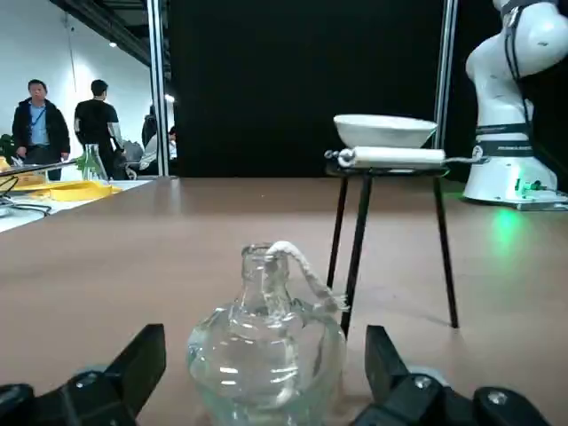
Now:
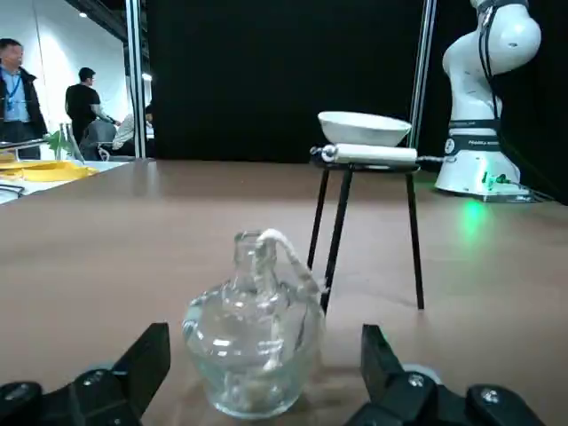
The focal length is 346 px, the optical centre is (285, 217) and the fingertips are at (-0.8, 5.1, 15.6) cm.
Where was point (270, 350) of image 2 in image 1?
[283, 378]
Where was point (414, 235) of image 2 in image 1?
[443, 243]
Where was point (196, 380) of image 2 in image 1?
[202, 411]
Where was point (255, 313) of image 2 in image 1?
[265, 336]
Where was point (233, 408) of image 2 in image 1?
out of view
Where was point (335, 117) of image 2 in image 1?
[352, 119]
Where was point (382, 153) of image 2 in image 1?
[406, 156]
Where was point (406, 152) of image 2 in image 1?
[431, 153]
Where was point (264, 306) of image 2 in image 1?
[275, 327]
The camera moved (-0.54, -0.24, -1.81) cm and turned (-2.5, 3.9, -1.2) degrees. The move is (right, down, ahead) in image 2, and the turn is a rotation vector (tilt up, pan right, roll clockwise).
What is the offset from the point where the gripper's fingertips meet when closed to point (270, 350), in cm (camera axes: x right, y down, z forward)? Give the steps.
In image 1: (283, 378)
Lens distortion: small
Corrected for the turn = (283, 378) rotated by (2.5, -3.9, 1.2) degrees = (256, 360)
Parallax in x = 256 - 270 = -14 px
Pixels from centre = 256 - 285 = -29 px
Depth = (focal length × move right - pixels from centre × move ahead) / parallax = (346 × (-0.54) - (-29) × (-1.81)) / (-14) = (-186.84 - 52.49) / (-14) = -239.33 / (-14) = 17.1 cm
Right of the camera = (x - centre x) × depth / focal length = (270 - 285) × 17.1 / 346 = -0.7 cm
Down from the camera = (y - centre y) × depth / focal length = (350 - 217) × 17.1 / 346 = 6.6 cm
Offset = (right, down, depth) - fingertips = (-0.7, 6.6, 17.1) - (-0.8, 5.1, 15.6) = (0.1, 1.5, 1.5) cm
If I closed now, would that point be between the fingertips? maybe
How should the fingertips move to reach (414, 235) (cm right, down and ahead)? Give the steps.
In image 1: (443, 243)
Lens distortion: small
Corrected for the turn = (443, 243) rotated by (2.5, -3.9, 1.2) degrees = (415, 230)
Parallax in y = 230 - 235 = -5 px, too small to triangulate
Depth by eye ≈ 28.4 cm
Right of the camera = (x - centre x) × depth / focal length = (414 - 285) × 28.4 / 346 = 10.6 cm
Down from the camera = (y - centre y) × depth / focal length = (235 - 217) × 28.4 / 346 = 1.5 cm
Offset = (right, down, depth) - fingertips = (10.6, 1.5, 28.4) - (-0.8, 5.1, 15.6) = (11.4, -3.6, 12.8) cm
If I closed now, would that point be between the fingertips? no
